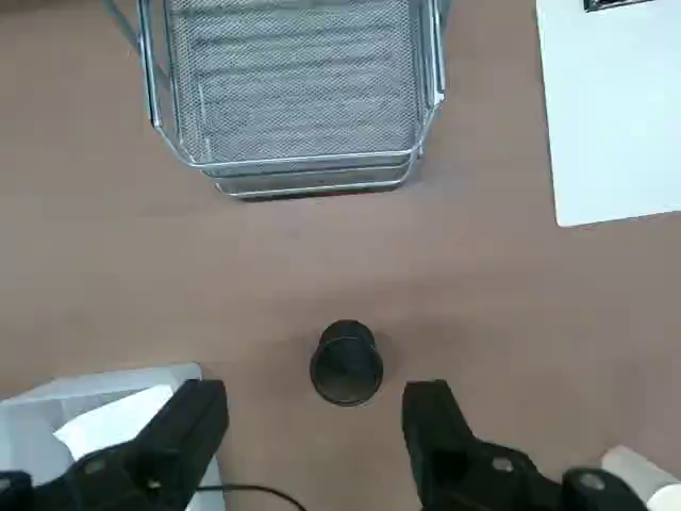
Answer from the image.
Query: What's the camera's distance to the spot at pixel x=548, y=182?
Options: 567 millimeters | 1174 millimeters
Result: 567 millimeters
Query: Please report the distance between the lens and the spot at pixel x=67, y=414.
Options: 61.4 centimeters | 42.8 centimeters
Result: 61.4 centimeters
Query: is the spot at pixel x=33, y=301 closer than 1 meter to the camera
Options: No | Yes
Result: Yes
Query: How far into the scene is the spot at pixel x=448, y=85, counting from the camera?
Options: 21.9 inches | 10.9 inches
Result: 21.9 inches
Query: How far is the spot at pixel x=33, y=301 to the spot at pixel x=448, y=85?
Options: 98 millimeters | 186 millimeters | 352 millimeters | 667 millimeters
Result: 667 millimeters
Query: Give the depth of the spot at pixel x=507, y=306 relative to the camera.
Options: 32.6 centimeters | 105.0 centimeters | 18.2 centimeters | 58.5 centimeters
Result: 58.5 centimeters
